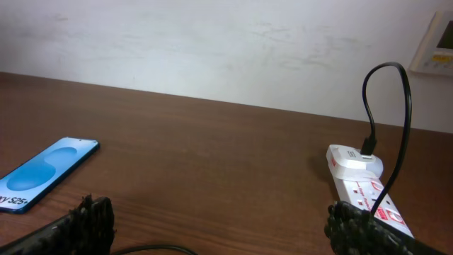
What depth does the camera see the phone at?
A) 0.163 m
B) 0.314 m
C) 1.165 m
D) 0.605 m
B)
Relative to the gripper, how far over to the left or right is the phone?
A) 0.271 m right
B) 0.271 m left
B)
